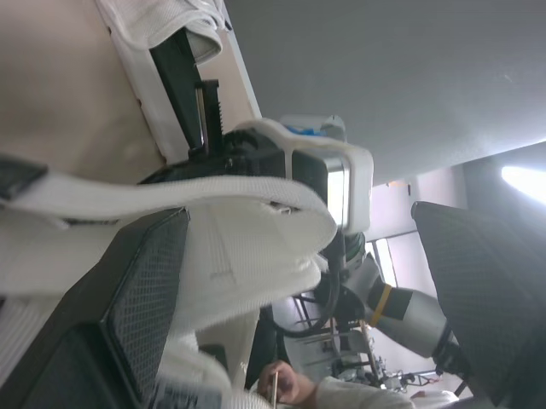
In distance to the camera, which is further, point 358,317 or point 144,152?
point 358,317

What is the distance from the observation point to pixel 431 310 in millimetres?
347

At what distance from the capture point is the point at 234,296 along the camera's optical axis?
103 millimetres

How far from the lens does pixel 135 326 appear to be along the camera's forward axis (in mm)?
64

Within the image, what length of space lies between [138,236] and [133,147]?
0.610 feet

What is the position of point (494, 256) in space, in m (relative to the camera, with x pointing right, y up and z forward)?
(0.043, -0.010, 0.065)

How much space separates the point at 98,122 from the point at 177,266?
16.3 cm

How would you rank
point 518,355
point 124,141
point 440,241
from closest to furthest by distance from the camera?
point 518,355, point 440,241, point 124,141

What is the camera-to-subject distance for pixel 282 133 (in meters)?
0.190

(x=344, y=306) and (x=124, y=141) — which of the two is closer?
(x=124, y=141)

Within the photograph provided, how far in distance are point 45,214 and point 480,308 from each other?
11.2 cm

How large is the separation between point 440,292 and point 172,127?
0.226 m

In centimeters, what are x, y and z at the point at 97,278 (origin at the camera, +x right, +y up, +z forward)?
(-3.3, -1.4, 6.2)

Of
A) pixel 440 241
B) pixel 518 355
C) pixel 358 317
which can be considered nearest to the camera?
pixel 518 355

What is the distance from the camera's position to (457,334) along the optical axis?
77 mm

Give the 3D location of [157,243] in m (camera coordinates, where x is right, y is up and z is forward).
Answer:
(-0.026, -0.009, 0.074)

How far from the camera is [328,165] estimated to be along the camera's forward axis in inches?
5.86

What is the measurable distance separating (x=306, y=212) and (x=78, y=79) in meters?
0.179

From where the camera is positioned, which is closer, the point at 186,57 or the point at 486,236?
the point at 486,236

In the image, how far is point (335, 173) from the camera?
15.0 cm

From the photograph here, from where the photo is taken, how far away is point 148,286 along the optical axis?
6.9 cm

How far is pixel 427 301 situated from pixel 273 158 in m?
0.272

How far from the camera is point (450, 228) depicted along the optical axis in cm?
8.1
